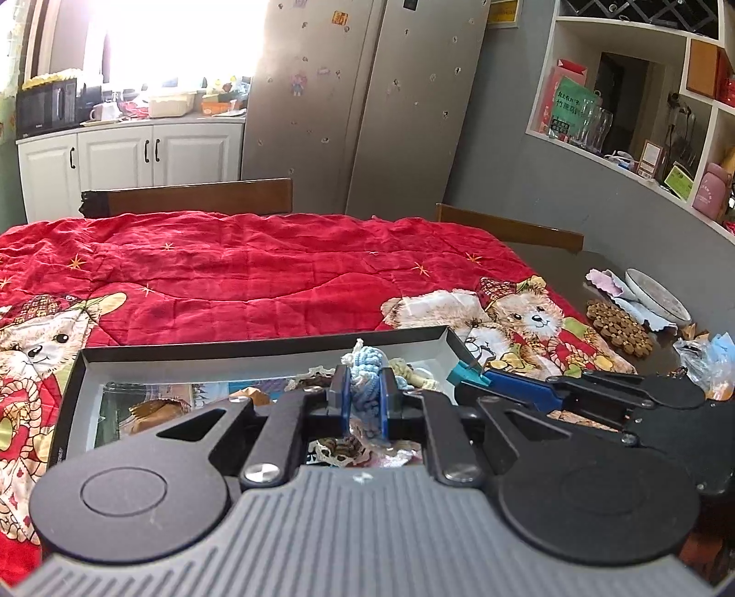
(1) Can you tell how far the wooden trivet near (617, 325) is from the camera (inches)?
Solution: Roughly 18.6in.
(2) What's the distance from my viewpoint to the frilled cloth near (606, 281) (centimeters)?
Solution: Roughly 60.1cm.
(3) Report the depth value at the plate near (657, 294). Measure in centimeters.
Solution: Roughly 57.8cm.
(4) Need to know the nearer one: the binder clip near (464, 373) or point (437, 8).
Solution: The binder clip near (464, 373).
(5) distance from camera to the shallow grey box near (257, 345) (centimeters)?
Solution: Roughly 24.6cm.
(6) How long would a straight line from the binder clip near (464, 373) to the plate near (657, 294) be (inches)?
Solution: Roughly 28.5in.
